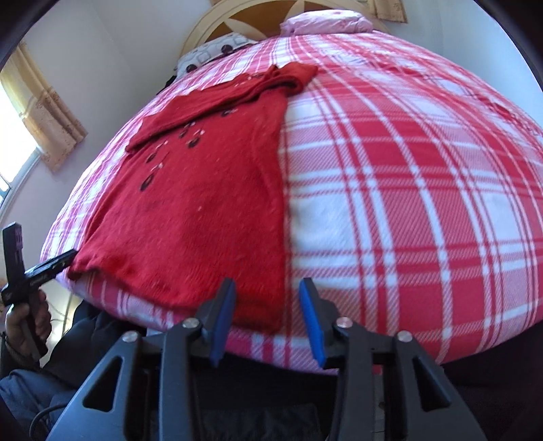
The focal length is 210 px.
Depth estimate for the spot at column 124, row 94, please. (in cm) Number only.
139.1

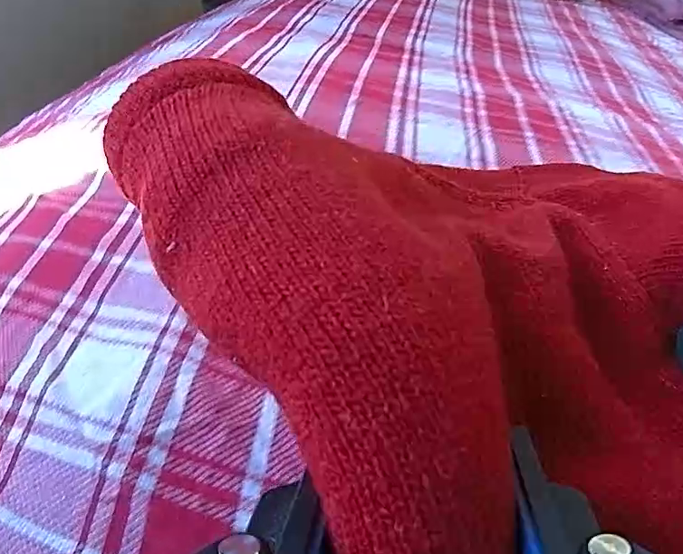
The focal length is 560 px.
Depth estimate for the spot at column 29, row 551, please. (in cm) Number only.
16.8

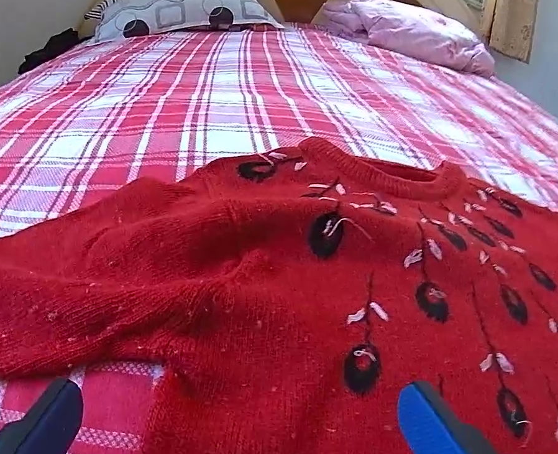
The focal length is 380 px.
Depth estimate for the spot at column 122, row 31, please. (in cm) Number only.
99.3

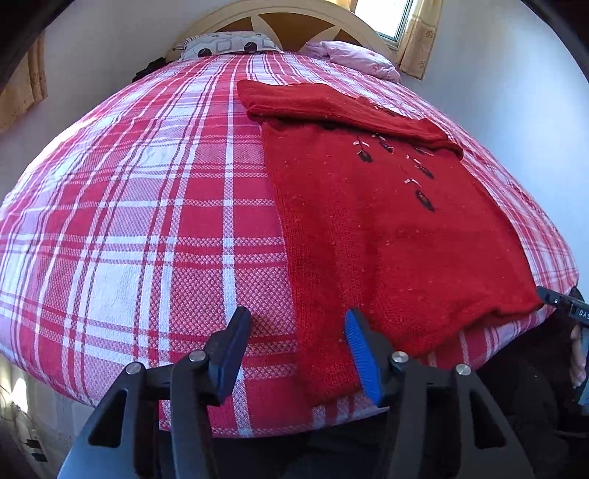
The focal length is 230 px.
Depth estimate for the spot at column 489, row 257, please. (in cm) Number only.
18.2

